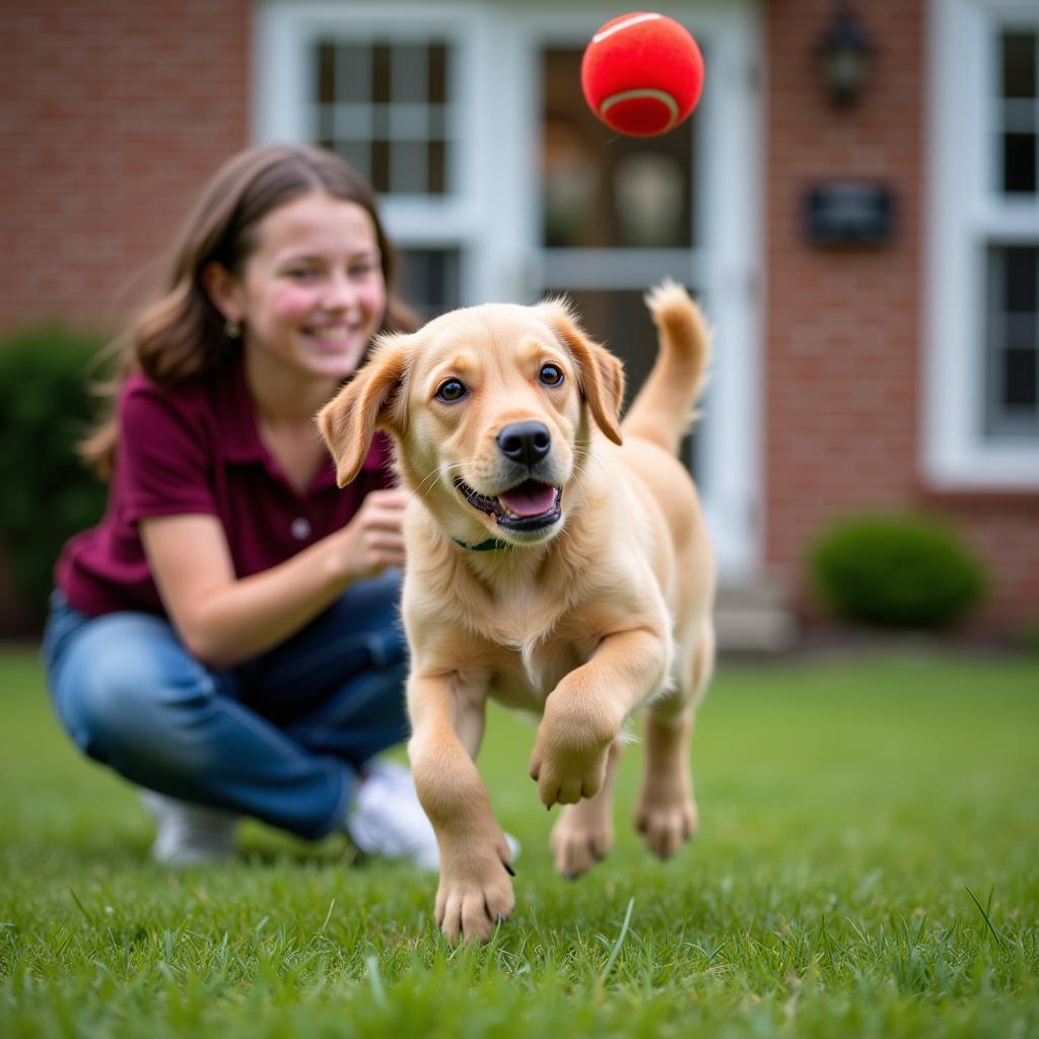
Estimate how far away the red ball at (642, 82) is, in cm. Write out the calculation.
Edges: (580, 75), (704, 75)
Real size ≈ 24.4 cm
Size in pixels = 704 - 580 = 124 px
Focal length ≈ 1290 px
Depth = focal length · real size / size in pixels = 1290 · 24.4 / 124 = 253.8 cm
